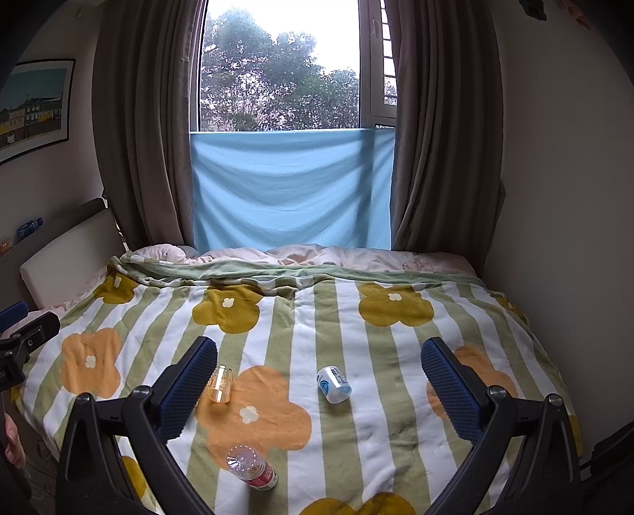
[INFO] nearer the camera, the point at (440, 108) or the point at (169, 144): The point at (440, 108)
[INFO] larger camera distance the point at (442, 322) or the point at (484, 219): The point at (484, 219)
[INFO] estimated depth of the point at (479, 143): 32.0 inches
